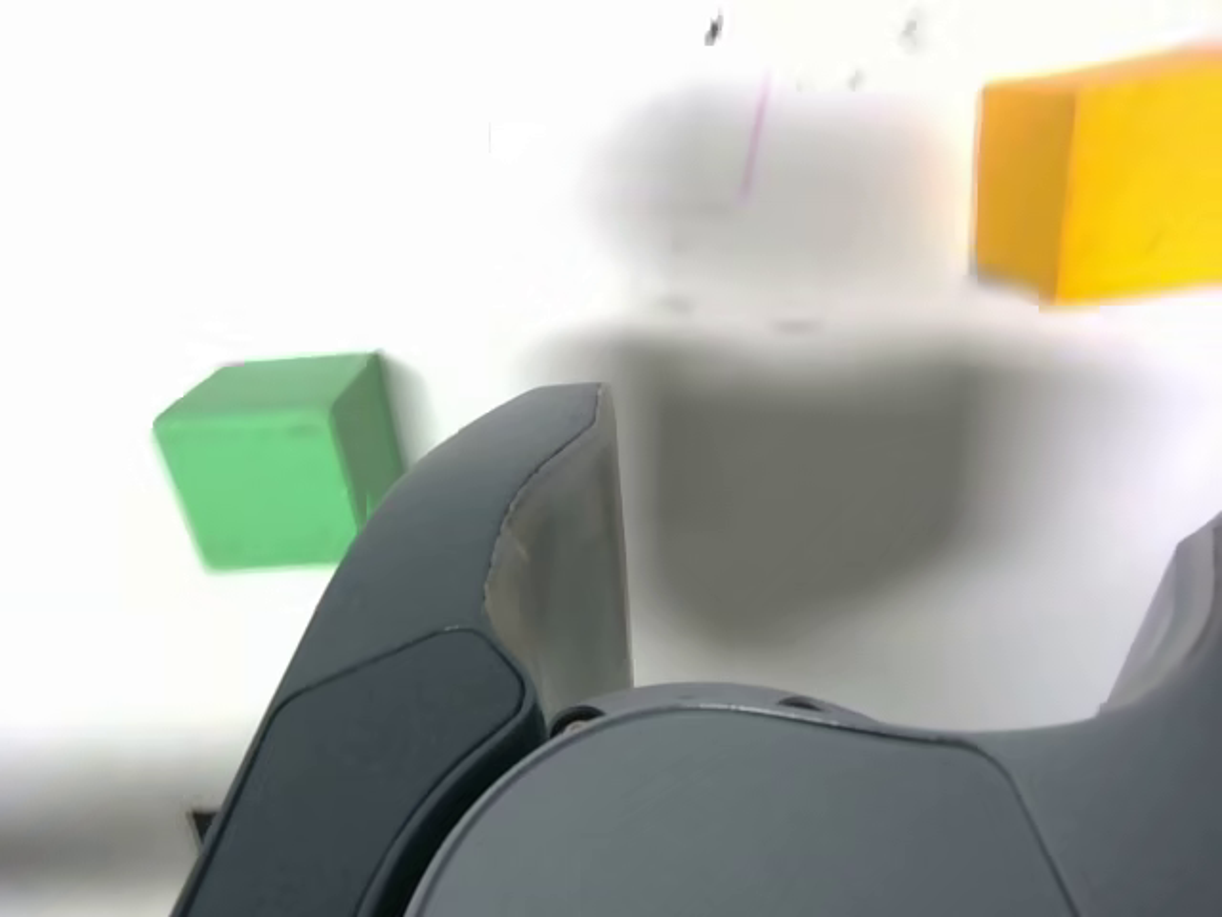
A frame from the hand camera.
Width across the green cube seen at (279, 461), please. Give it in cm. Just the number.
5.4
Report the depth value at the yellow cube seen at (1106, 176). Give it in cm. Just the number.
13.7
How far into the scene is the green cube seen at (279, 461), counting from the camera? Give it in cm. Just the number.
16.1
